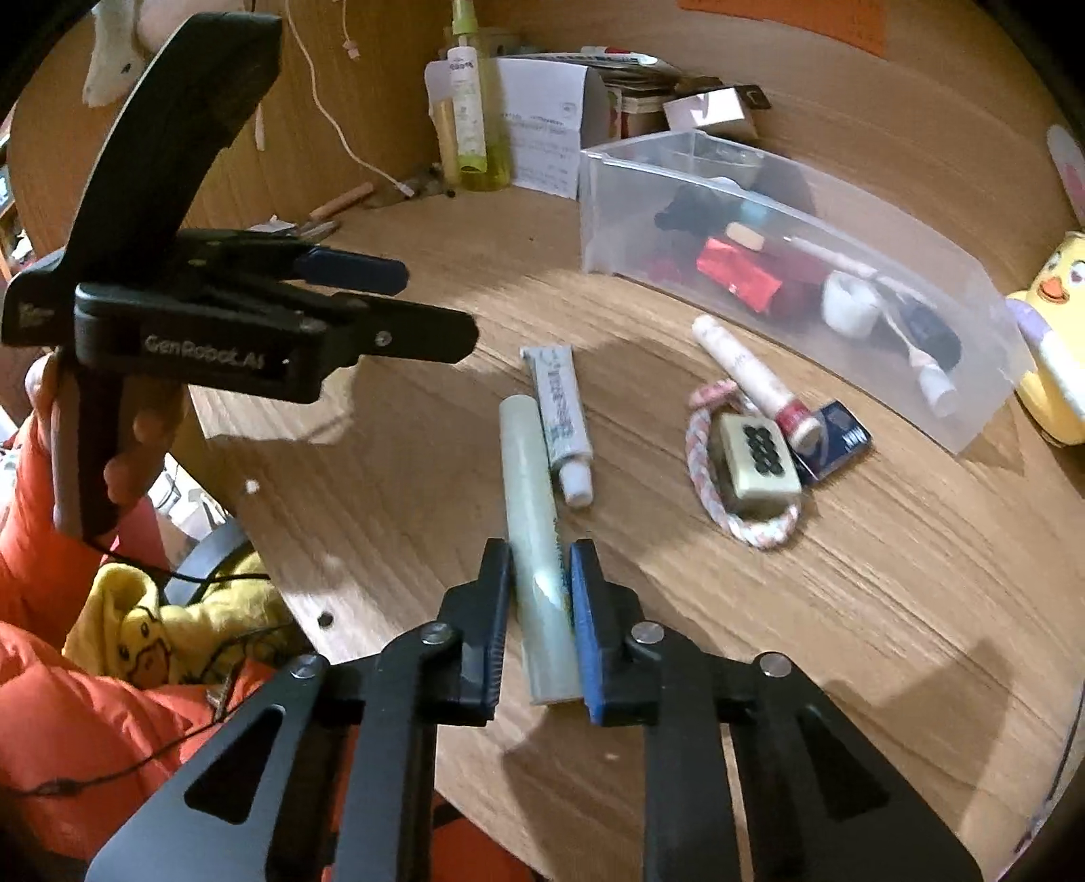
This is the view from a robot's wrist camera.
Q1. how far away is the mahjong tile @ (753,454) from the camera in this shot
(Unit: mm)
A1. Approx. 129 mm.

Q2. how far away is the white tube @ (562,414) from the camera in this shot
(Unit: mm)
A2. Approx. 149 mm.

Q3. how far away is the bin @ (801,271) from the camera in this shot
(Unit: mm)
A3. Approx. 153 mm.

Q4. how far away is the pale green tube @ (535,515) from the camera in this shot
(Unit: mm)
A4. Approx. 124 mm.

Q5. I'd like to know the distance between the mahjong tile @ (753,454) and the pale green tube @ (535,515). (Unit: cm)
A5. Approx. 7.7 cm.

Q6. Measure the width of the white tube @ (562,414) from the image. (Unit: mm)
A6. Approx. 15 mm.

